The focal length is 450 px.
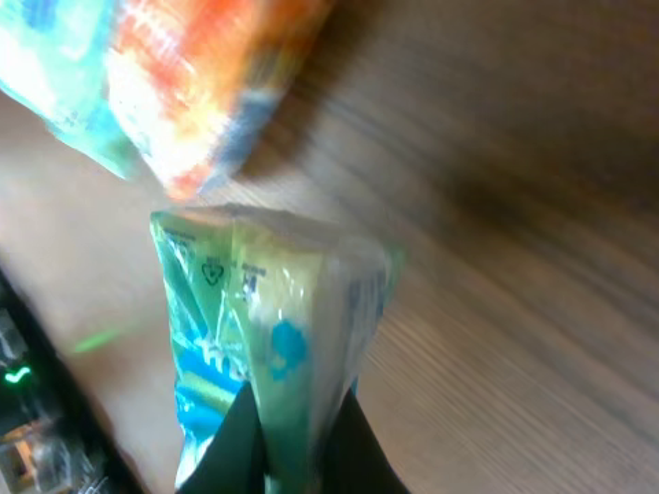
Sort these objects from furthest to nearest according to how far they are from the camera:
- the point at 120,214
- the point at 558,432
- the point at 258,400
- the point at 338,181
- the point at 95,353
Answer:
the point at 95,353 → the point at 120,214 → the point at 338,181 → the point at 558,432 → the point at 258,400

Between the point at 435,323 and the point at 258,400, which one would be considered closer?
the point at 258,400

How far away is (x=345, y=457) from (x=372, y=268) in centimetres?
3.0

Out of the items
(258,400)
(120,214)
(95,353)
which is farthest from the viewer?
(95,353)

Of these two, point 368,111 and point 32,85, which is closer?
point 368,111

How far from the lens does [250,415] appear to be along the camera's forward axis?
0.077 m

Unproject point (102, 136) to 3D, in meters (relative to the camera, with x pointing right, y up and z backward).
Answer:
(-0.088, 0.043, -0.165)

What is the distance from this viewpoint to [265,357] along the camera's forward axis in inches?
2.85

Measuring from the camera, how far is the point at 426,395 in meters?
0.131

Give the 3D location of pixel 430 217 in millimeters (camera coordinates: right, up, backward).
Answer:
(25, 7, -114)

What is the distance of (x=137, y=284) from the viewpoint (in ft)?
0.785

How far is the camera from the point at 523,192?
99 millimetres

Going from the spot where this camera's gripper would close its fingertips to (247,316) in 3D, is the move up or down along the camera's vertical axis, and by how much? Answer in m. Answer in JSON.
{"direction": "up", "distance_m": 0.023}

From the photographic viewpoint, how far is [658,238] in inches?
3.38

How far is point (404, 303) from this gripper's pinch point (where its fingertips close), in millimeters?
47

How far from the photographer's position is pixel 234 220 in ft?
0.288

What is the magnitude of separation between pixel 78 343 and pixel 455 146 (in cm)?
34.4

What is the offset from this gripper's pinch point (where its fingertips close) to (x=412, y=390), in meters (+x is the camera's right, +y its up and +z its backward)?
(0.033, -0.007, -0.039)

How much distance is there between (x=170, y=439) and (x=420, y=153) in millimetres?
242

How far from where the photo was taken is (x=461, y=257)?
112 mm

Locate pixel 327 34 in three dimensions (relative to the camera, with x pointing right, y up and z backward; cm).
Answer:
(-0.1, 5.7, -11.8)

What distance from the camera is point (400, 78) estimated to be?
4.29 inches

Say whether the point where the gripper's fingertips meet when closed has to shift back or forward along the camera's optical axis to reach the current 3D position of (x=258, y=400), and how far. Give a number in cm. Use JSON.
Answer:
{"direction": "back", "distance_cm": 2.1}

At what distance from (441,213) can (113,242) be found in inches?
7.93

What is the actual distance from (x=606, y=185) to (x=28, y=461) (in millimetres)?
486

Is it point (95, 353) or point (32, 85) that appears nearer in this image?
point (32, 85)

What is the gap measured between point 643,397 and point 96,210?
0.258m
